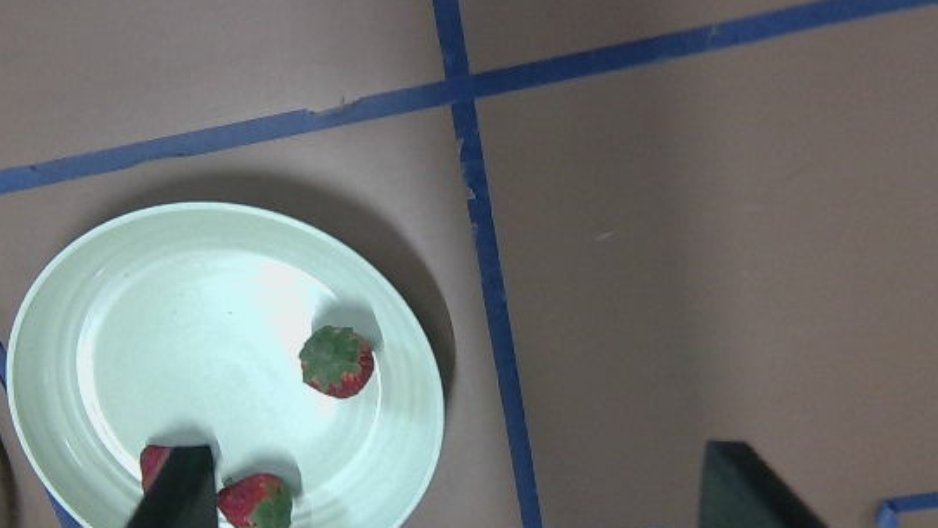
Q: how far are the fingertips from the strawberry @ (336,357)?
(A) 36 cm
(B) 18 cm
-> B
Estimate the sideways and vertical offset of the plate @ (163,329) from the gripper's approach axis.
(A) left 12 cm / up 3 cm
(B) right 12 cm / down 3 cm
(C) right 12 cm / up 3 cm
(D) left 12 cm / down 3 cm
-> D
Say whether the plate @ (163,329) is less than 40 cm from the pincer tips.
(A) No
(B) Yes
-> B
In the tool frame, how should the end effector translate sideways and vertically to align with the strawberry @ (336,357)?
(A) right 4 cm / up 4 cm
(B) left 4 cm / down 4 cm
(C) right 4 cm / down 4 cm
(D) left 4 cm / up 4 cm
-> B
